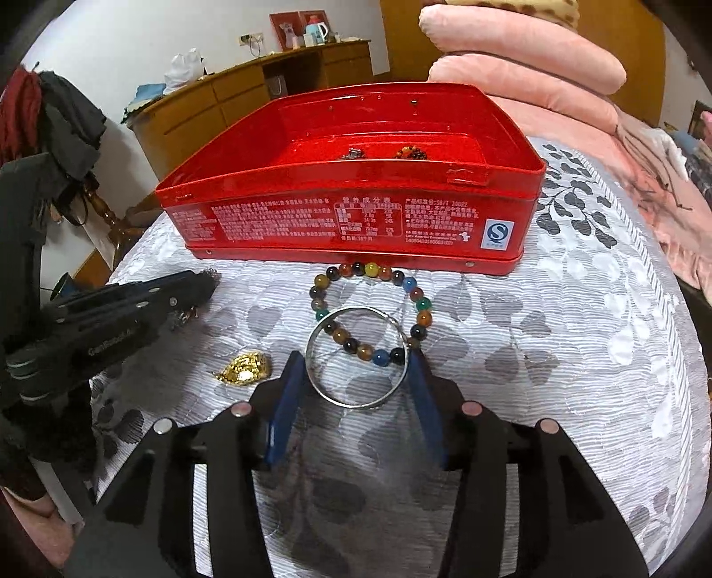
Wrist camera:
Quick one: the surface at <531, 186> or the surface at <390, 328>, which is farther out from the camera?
The surface at <390, 328>.
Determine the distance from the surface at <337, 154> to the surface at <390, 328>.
22.2 cm.
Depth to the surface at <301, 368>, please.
11.0 cm.
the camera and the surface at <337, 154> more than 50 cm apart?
No.
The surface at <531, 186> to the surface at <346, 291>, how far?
11.1 cm.
